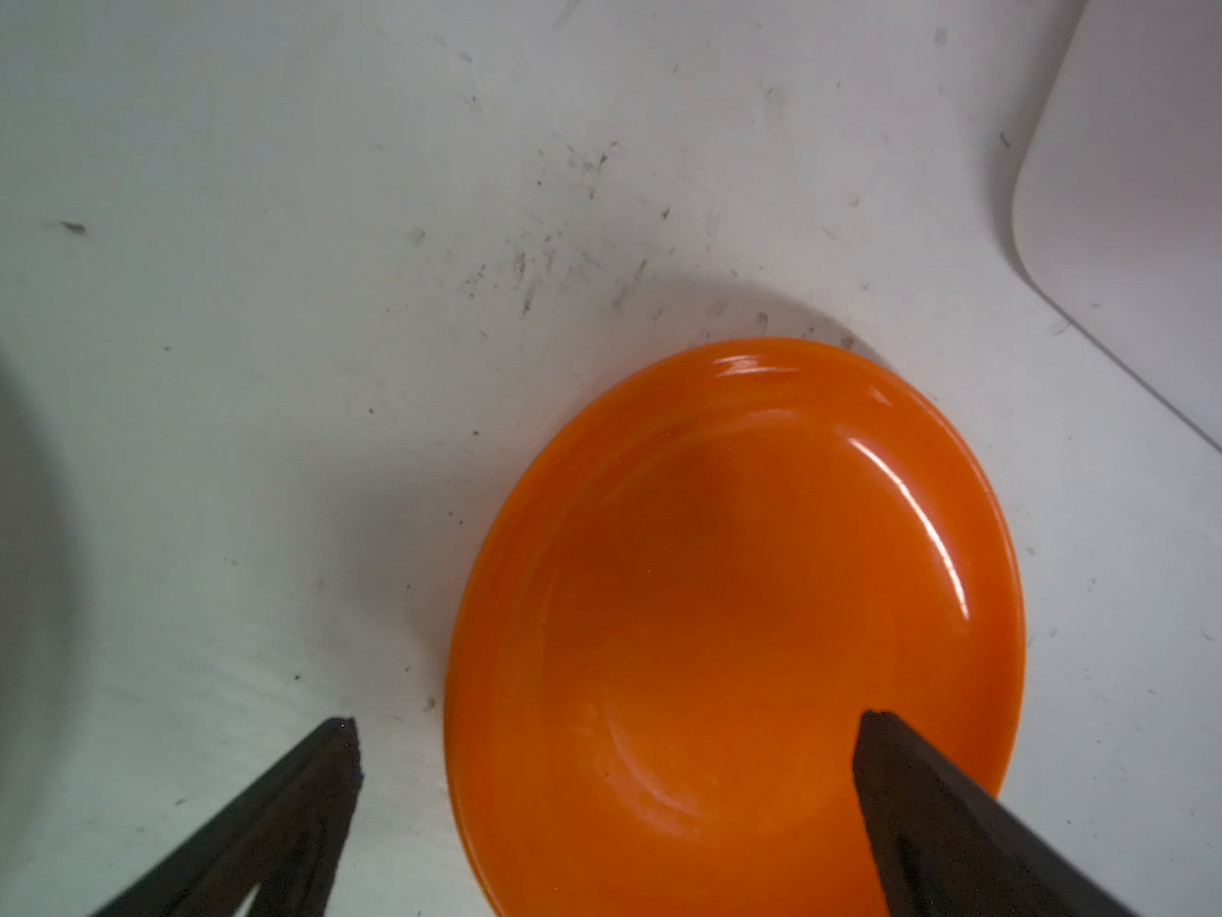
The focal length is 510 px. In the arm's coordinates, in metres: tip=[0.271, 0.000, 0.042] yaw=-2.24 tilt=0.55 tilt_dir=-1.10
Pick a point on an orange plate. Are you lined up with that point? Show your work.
Orange plate: pixel (737, 620)
Going straight down, the gripper lands at: (584, 679)
Offset right in the picture ~ 0.040 m
Offset up in the picture ~ 0.011 m
Picture right, in the arm's axes = (cos(yaw), sin(yaw)) = (cos(-2.24), sin(-2.24)) = (-0.620, -0.784)
Picture up, in the arm's axes = (-sin(yaw), cos(yaw)) = (0.784, -0.620)
Move = offset right * picture right + offset up * picture up = 0.040 * (-0.620, -0.784) + 0.011 * (0.784, -0.620) = (-0.016, -0.038) m
Goal = tip + move = (0.271, 0.000) + (-0.016, -0.038) = (0.255, -0.038) m
Length of the move = sqrt((-0.016)**2 + (-0.038)**2) = 0.041 m
Lined up (within 0.02 m)? 0.041 >= 0.02, so no
